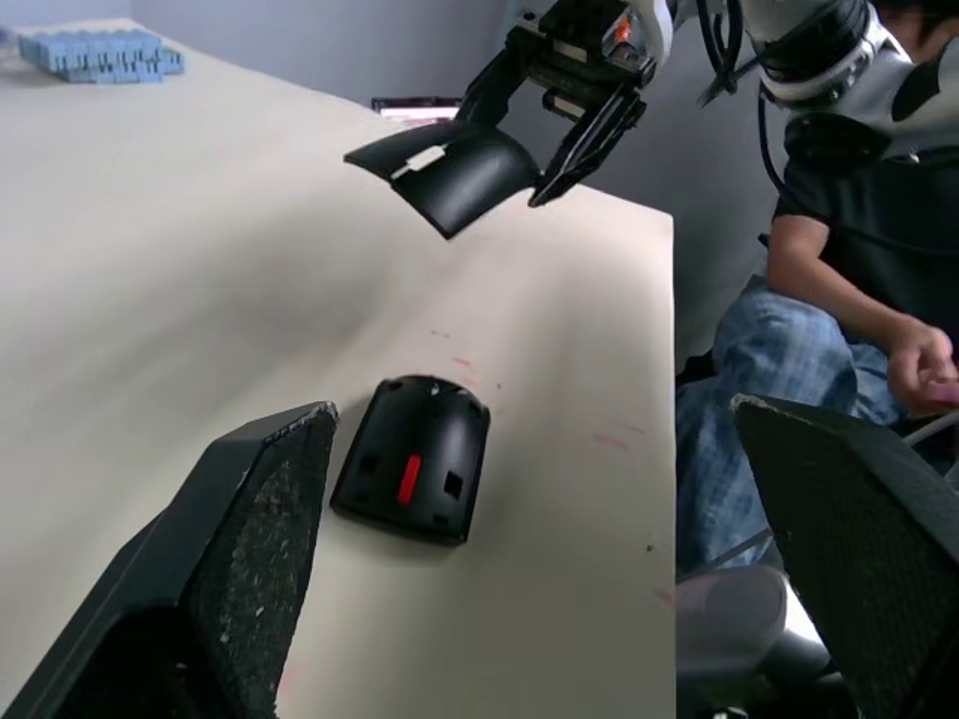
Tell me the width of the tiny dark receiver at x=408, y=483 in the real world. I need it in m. 0.058
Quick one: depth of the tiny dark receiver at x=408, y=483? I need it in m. 0.245
